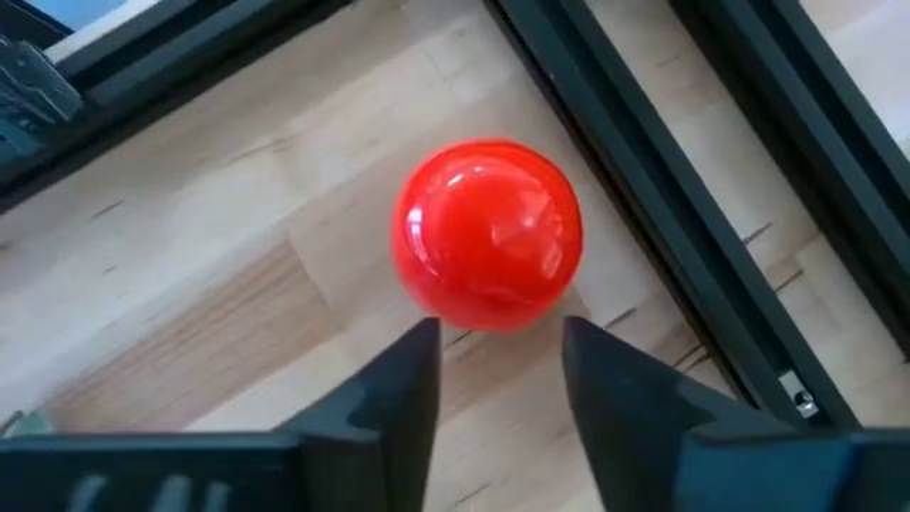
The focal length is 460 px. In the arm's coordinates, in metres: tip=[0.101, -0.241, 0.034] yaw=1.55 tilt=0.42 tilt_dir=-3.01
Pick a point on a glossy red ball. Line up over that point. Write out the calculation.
Glossy red ball: pixel (486, 235)
Going straight down, the gripper lands at: (505, 329)
Error right in the image ≈ -0.006 m
Error up in the image ≈ 0.025 m
Image right, in the arm's axes = (cos(yaw), sin(yaw)) = (cos(1.55), sin(1.55)) = (0.021, 1.000)
Image up, in the arm's axes = (-sin(yaw), cos(yaw)) = (-1.000, 0.021)
Move = error right * image right + error up * image up = -0.006 * (0.021, 1.000) + 0.025 * (-1.000, 0.021) = (-0.025, -0.005) m
Target = tip + move = (0.101, -0.241) + (-0.025, -0.005) = (0.076, -0.246) m
Distance to move = sqrt((-0.025)^2 + (-0.005)^2) = 0.025 m
Lined up before the move (within 0.02 m)? 0.025 >= 0.02, so no
